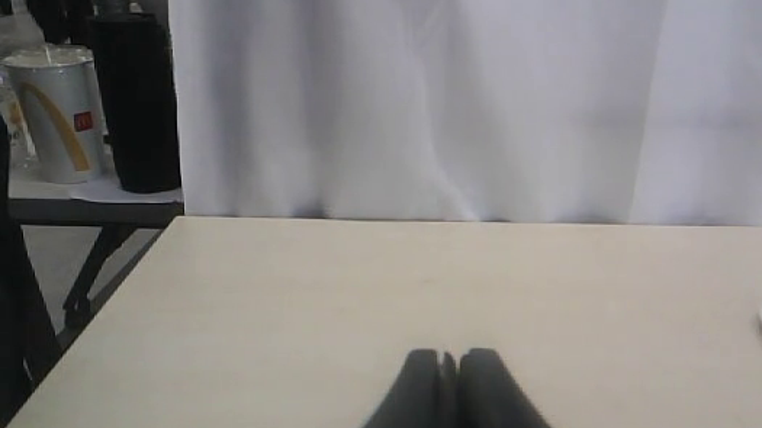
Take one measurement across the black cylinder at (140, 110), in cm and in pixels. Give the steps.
True span ≈ 19.6 cm
Opposite edges: (125, 15), (154, 192)
Span in pixels = √((154 − 125)² + (192 − 15)²) = 179 px
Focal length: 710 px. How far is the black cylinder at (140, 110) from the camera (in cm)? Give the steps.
Depth = focal length × true span ÷ span in pixels = 710 × 19.6 ÷ 179 = 77.7 cm
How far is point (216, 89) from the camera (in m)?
0.62
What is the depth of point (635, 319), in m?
0.56
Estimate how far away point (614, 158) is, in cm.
67.4
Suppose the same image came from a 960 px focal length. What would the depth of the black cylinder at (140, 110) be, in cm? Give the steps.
Depth = focal length × true span ÷ span in pixels = 960 × 19.6 ÷ 179 = 105.1 cm
